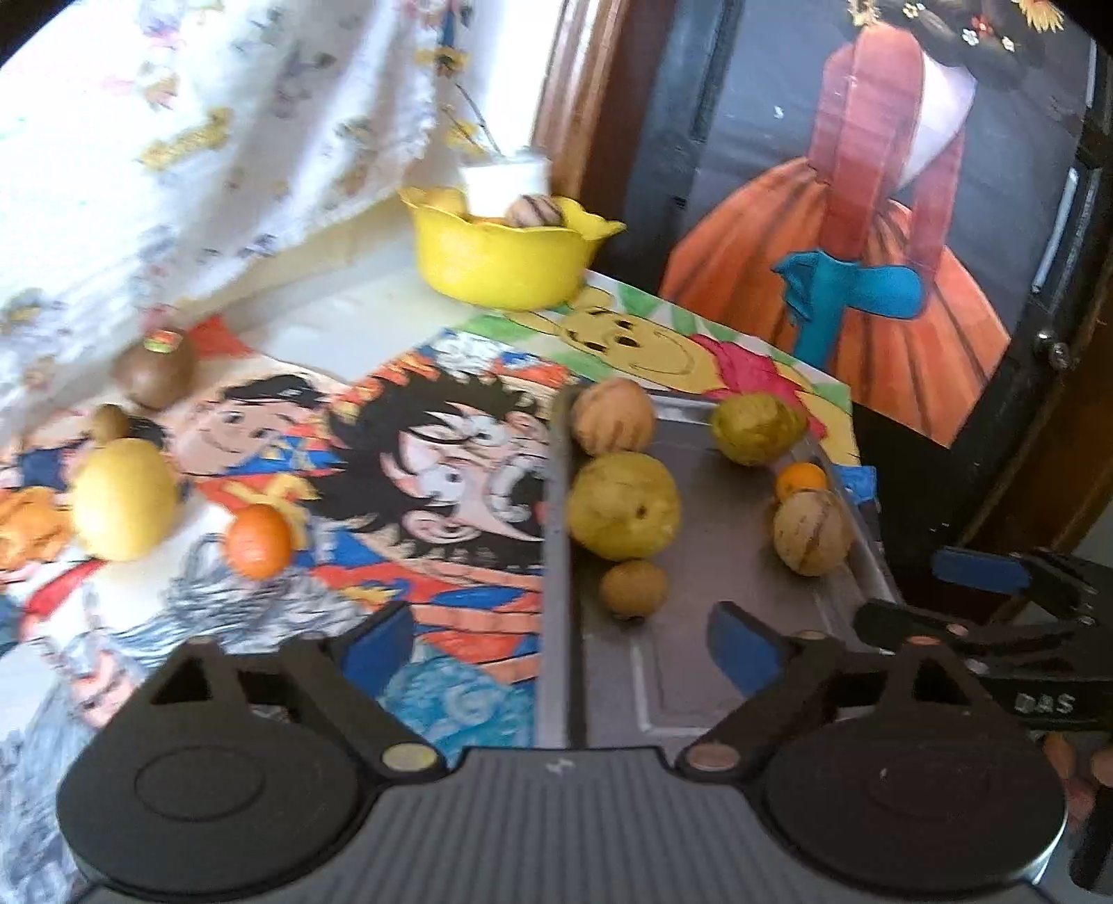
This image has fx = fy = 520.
Input: Which is closer to where the photo was taken from, the striped pepino melon near [813, 535] or the yellow bowl?
Output: the striped pepino melon
Input: will need to grip the small brown round fruit near [635, 588], how wide is it
Output: ~0.031 metres
